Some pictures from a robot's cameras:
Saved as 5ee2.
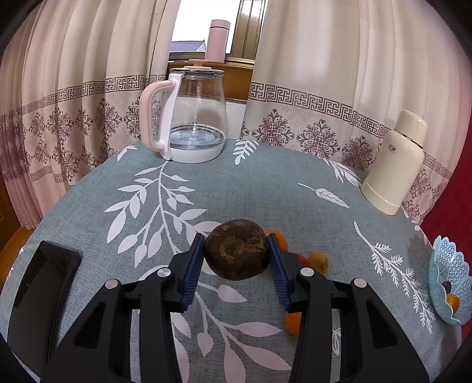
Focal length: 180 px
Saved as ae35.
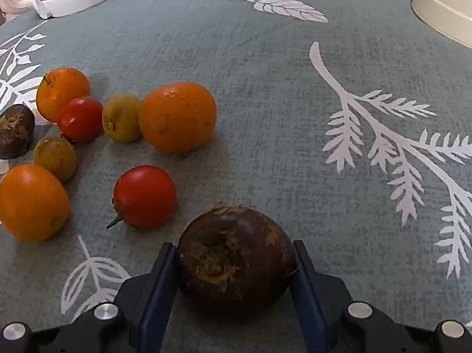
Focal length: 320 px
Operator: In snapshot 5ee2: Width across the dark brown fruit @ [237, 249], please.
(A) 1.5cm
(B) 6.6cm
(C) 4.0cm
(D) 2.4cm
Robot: C
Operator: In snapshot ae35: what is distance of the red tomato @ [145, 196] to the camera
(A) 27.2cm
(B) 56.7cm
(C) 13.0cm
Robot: C
